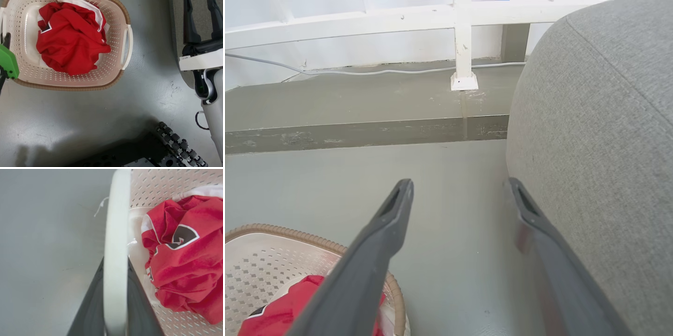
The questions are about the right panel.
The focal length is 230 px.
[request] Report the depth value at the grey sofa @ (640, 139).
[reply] Approx. 4.9 inches
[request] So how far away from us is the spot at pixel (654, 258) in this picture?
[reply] Approx. 4.1 inches
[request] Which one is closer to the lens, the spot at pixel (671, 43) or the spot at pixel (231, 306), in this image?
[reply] The spot at pixel (671, 43)
